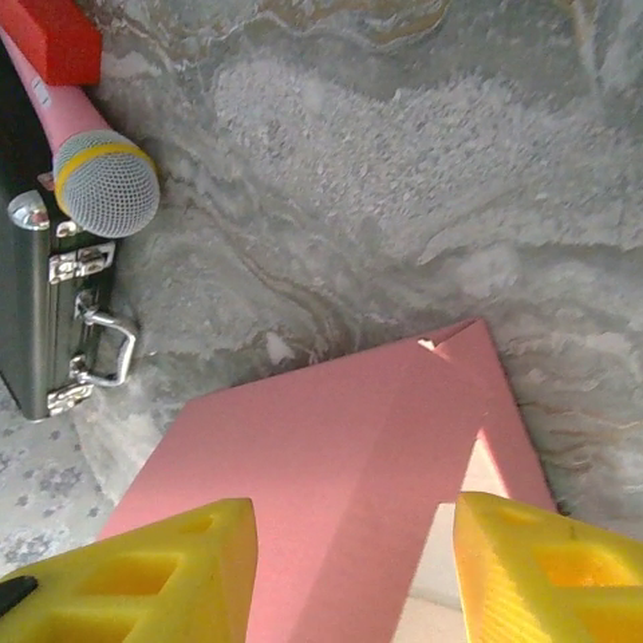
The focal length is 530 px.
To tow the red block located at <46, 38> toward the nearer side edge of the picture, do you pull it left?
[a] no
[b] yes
b
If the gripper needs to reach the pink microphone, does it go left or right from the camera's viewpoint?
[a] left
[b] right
a
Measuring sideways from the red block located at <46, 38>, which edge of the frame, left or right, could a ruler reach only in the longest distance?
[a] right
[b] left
a
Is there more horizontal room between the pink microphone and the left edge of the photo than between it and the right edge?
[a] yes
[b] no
b
